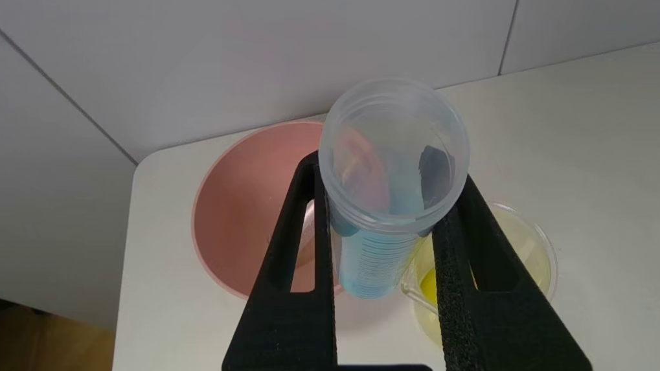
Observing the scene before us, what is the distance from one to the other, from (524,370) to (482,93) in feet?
1.30

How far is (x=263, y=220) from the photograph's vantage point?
373 millimetres

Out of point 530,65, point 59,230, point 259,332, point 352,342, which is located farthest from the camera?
point 59,230

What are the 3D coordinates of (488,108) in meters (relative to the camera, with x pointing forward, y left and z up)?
(0.410, -0.158, 0.077)

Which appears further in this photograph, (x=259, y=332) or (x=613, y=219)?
(x=613, y=219)

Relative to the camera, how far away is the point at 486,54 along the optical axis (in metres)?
0.40

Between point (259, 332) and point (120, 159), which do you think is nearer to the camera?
point (259, 332)

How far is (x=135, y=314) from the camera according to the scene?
0.37 m

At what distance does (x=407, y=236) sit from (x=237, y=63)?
0.31 metres

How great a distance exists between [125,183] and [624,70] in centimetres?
55.6

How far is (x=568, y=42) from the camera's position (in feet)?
1.30

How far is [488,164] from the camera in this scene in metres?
0.38

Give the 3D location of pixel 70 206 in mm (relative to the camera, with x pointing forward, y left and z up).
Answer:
(525, 322, -25)

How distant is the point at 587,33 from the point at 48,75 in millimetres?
485

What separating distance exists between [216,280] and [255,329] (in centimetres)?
22.6

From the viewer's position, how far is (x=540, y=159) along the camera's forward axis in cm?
37.4

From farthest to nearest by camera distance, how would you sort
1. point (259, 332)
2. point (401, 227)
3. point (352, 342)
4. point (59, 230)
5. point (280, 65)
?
1. point (59, 230)
2. point (280, 65)
3. point (352, 342)
4. point (401, 227)
5. point (259, 332)

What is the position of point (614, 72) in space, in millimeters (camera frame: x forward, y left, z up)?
(405, -286, 113)

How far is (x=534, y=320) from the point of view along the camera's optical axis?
0.232 feet

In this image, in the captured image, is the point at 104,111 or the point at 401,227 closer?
the point at 401,227

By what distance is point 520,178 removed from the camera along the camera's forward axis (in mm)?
370

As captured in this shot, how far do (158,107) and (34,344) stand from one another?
3.900 feet

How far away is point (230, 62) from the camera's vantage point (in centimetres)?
36.3
